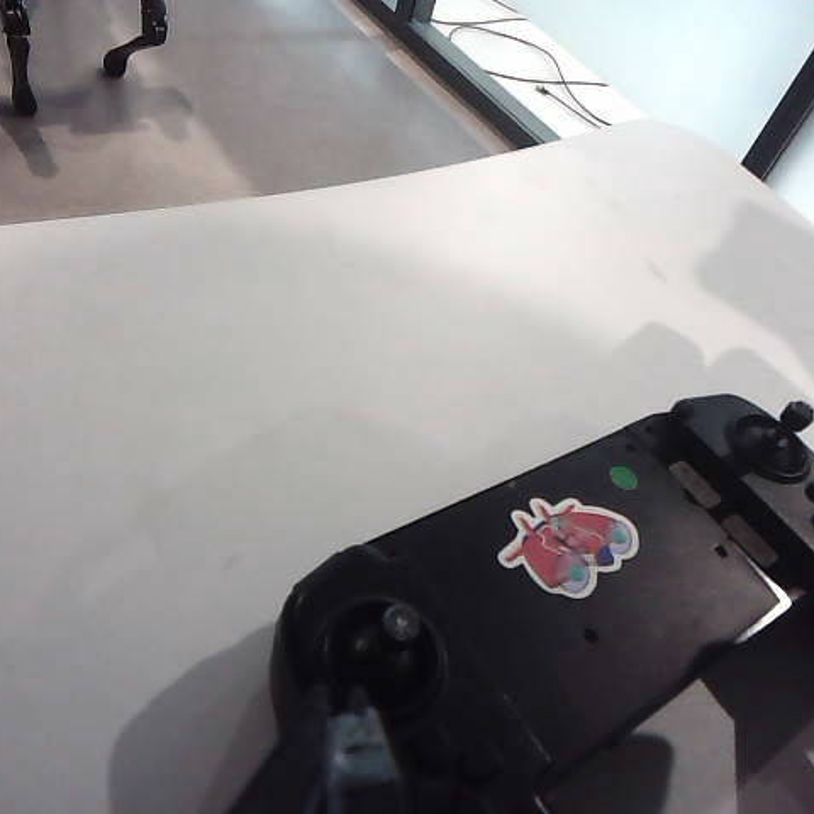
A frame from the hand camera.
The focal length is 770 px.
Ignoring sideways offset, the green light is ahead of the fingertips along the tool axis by 161 mm.
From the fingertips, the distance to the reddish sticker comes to 159 mm.
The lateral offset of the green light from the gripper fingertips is 82 mm to the right.
